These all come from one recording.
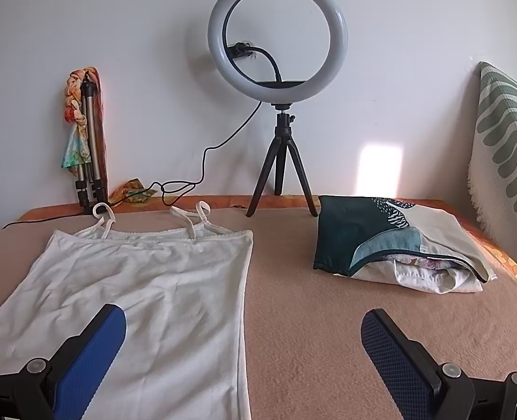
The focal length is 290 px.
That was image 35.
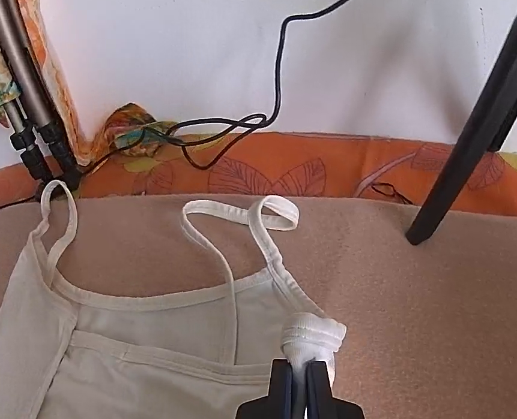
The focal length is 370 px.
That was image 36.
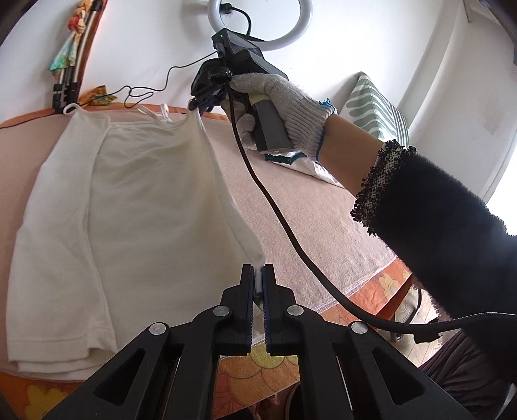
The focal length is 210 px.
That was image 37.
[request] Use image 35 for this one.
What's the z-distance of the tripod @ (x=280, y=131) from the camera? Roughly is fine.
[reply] 21 inches
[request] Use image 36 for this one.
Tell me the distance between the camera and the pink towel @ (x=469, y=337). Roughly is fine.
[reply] 6 inches
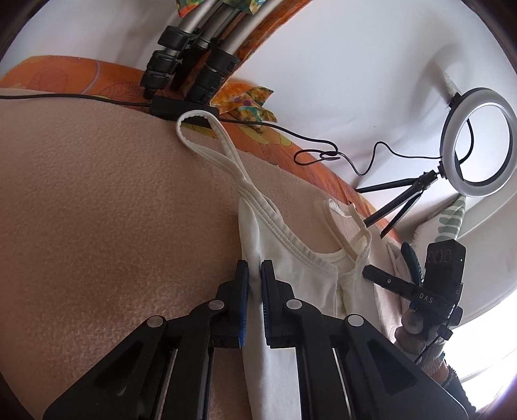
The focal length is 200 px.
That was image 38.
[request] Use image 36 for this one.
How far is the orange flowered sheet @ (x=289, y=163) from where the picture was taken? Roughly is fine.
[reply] 12 inches
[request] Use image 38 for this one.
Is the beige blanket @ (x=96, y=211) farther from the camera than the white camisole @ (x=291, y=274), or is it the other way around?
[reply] The white camisole
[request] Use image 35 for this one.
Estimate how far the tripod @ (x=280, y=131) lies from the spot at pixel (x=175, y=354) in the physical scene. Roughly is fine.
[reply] 16 inches
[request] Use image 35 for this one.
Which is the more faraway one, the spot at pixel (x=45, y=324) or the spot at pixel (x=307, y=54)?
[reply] The spot at pixel (x=307, y=54)
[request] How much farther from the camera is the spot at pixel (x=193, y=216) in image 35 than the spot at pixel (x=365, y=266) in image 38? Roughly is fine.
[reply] 13 inches
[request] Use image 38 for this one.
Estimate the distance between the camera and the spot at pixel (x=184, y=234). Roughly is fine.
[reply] 4 inches
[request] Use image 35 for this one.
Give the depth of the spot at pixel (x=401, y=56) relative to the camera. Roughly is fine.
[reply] 21 inches
